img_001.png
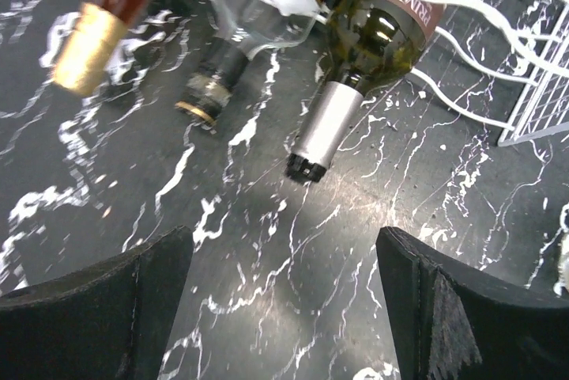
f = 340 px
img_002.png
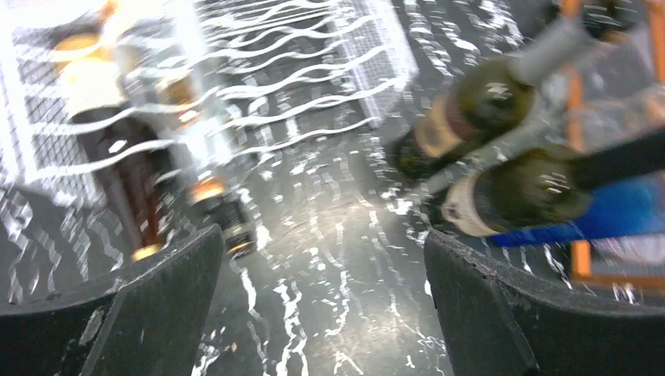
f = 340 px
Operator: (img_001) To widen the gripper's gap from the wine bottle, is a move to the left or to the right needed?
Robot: Right.
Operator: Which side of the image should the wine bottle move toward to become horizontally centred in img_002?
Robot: Left.
